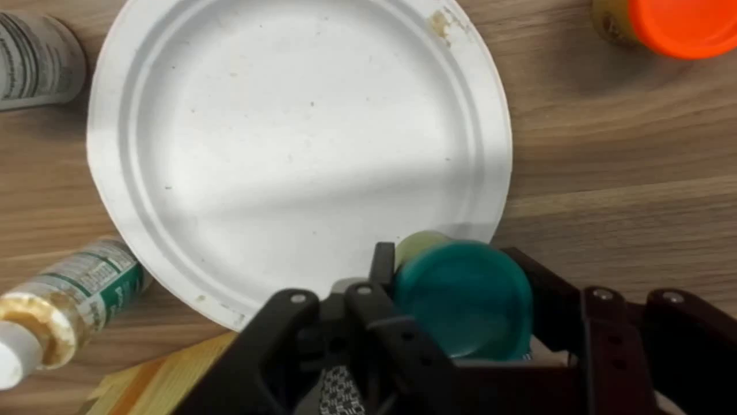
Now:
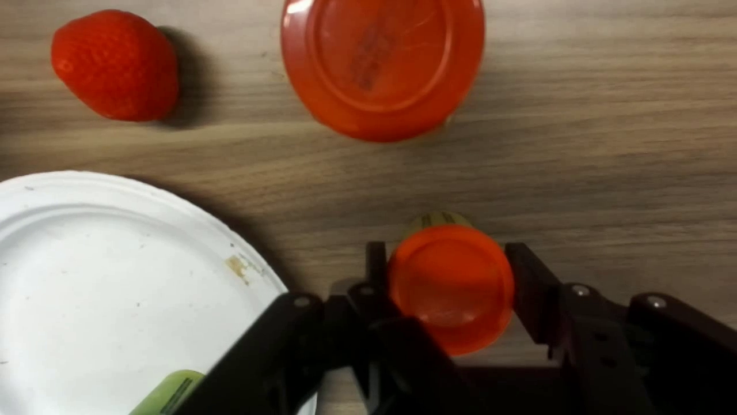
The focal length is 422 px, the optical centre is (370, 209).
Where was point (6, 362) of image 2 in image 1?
[170, 187]
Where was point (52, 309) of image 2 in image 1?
[218, 122]
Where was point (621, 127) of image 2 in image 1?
out of view
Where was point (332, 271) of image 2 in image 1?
[521, 42]
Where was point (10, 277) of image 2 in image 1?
[177, 84]
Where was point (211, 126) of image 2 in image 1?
out of view
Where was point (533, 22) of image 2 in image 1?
out of view
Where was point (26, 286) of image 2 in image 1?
[191, 96]
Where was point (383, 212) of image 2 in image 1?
out of view
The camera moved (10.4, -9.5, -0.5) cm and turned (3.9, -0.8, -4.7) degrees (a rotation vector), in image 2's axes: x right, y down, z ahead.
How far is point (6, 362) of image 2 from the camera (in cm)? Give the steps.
In image 1: (170, 187)
Lens distortion: small
Corrected for the turn = (170, 187) rotated by (-3.9, 0.8, 4.7) degrees = (179, 200)
Parallax in x = 179 - 6 = 173 px
Pixels from centre = 179 - 370 = -191 px
Depth = (focal length * move right - pixels from centre * move ahead) / parallax = (422 * 10.4 - (-191) * (-0.5)) / 173 = (4388.8 - 95.5) / 173 = 4293.3 / 173 = 24.8 cm
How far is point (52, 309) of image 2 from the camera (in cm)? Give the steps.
In image 1: (218, 122)
Lens distortion: small
Corrected for the turn = (218, 122) rotated by (-3.9, 0.8, 4.7) degrees = (233, 140)
Parallax in x = 233 - 52 = 181 px
Pixels from centre = 233 - 370 = -137 px
Depth = (focal length * move right - pixels from centre * move ahead) / parallax = (422 * 10.4 - (-137) * (-0.5)) / 181 = (4388.8 - 68.5) / 181 = 4320.3 / 181 = 23.9 cm
